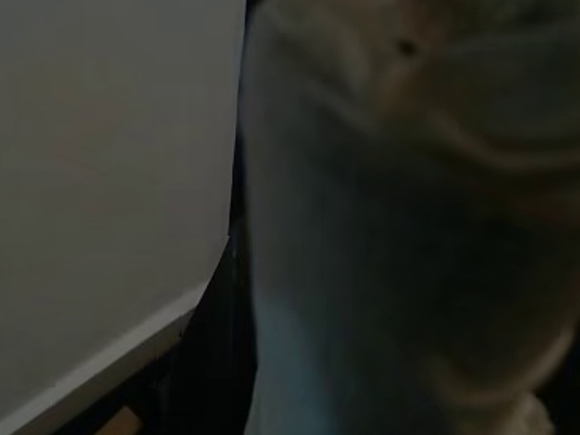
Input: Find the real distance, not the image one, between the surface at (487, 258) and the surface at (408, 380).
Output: 1.6 cm
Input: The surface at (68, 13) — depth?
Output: 33.0 cm
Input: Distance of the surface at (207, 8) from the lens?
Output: 39.6 cm
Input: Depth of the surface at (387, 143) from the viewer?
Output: 6.9 cm
